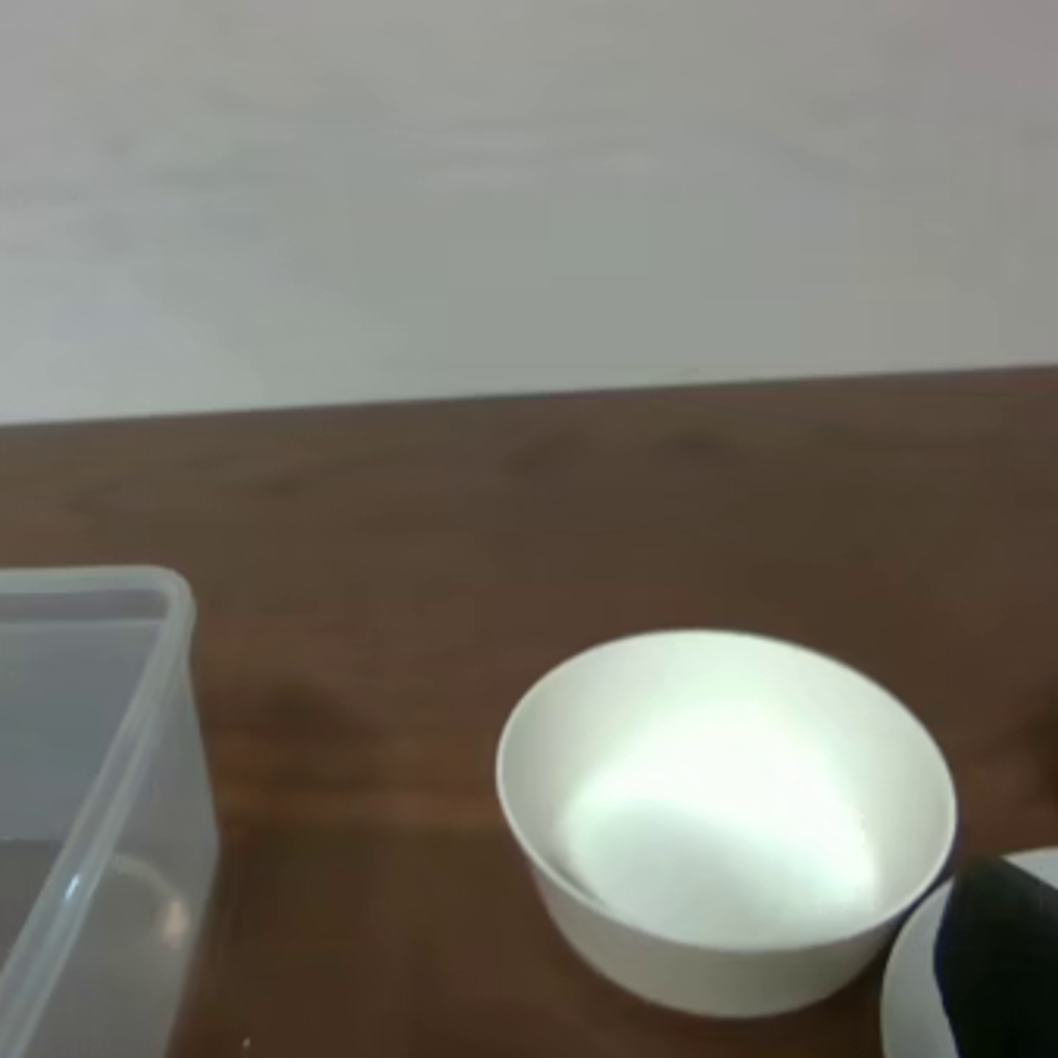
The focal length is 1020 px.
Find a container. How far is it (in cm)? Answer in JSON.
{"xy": [722, 781], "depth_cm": 32.7}
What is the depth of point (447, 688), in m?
0.385
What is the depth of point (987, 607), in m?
0.399
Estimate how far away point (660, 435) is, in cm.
54.1
